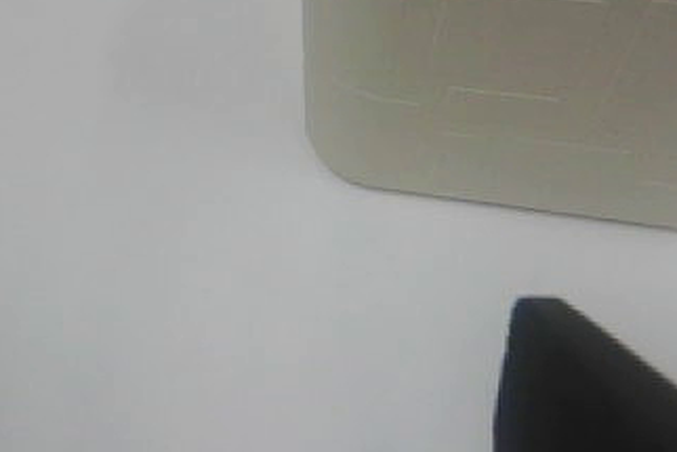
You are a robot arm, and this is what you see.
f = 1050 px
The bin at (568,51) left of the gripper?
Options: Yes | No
No

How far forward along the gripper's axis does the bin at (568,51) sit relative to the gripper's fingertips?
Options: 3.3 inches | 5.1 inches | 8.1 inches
8.1 inches

